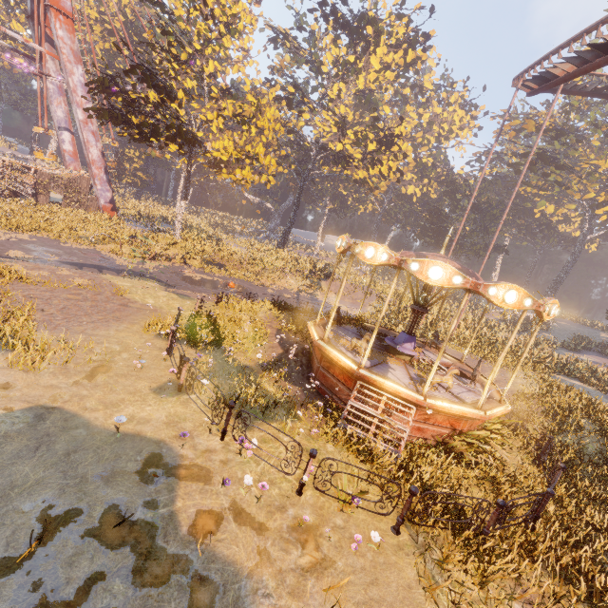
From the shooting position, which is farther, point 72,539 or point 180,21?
point 180,21

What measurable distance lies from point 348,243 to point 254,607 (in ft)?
29.4

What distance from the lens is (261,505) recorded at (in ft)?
18.1

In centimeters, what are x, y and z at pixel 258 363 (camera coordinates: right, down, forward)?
(-171, 224, 1149)

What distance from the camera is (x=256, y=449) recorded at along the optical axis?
6.79 meters

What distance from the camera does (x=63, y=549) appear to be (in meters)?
4.04

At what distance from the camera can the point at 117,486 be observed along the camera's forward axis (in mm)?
5074

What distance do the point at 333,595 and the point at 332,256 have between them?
6709 centimetres

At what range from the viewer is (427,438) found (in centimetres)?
952

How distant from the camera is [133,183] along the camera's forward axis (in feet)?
161

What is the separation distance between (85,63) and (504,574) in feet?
223

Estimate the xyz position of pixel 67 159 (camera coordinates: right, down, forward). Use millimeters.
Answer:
(-25214, -15473, 32469)

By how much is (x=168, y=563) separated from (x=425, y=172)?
2170 inches

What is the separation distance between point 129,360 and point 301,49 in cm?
3734

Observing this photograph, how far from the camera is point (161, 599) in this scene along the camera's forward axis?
3840 millimetres

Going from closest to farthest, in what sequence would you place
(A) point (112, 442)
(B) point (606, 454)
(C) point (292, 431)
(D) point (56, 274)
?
(A) point (112, 442)
(C) point (292, 431)
(B) point (606, 454)
(D) point (56, 274)

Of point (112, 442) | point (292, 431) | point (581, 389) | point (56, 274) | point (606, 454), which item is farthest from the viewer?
point (581, 389)

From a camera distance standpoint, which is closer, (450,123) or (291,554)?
(291,554)

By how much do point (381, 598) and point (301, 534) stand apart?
4.80 ft

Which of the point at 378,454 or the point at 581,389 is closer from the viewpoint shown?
the point at 378,454

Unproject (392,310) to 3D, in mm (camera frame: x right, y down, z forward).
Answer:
(7040, 489, 24094)

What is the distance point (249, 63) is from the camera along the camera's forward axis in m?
23.2

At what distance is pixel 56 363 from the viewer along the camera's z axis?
7.46 metres
